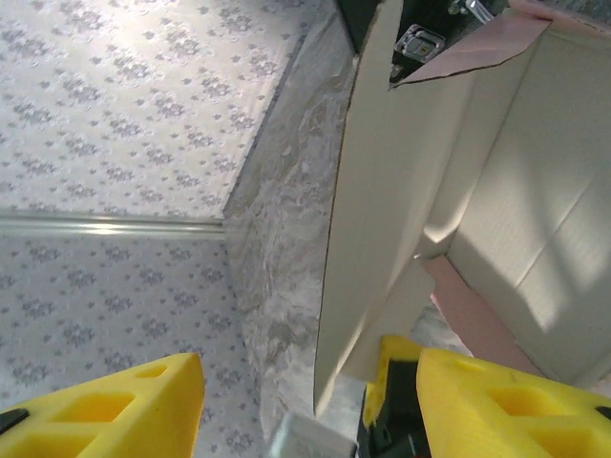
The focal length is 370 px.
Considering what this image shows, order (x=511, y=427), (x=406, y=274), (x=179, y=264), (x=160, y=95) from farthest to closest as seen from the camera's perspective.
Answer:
(x=179, y=264) → (x=160, y=95) → (x=406, y=274) → (x=511, y=427)

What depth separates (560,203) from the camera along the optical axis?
247 mm

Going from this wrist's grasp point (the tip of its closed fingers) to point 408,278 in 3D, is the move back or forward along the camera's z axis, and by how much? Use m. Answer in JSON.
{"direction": "forward", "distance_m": 0.210}

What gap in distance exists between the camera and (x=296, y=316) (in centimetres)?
56.0

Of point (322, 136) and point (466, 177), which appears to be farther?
point (322, 136)

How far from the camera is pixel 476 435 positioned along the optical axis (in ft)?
0.209

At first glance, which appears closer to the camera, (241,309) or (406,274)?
(406,274)

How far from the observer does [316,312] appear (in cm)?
51.0

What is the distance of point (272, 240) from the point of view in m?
0.639

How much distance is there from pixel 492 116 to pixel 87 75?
0.562 meters

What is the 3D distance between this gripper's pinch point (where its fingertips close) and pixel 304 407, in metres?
0.491

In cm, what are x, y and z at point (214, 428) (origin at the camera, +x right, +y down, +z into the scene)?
(-16.6, 35.7, 66.2)

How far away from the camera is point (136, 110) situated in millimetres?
621

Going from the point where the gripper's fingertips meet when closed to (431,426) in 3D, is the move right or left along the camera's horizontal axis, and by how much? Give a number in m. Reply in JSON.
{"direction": "right", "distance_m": 0.028}

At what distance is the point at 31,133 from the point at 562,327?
0.748 metres

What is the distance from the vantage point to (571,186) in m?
0.242

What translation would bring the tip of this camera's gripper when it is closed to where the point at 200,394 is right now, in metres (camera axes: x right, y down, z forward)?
(-0.028, 0.007, 0.002)

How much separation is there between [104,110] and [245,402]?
0.579 m

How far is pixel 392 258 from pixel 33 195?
2.428 ft

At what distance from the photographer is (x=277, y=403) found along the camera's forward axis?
60.5 cm

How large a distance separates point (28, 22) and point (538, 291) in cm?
64.9

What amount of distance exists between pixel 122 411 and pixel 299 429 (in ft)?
0.467

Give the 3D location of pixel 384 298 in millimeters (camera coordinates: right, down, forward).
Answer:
(56, 50, 270)

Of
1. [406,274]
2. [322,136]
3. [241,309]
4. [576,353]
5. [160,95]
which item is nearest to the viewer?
[576,353]

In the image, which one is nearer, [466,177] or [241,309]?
[466,177]

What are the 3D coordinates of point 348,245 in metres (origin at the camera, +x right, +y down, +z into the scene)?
(0.021, 0.008, 0.183)

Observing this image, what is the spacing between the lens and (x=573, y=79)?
24.2 cm
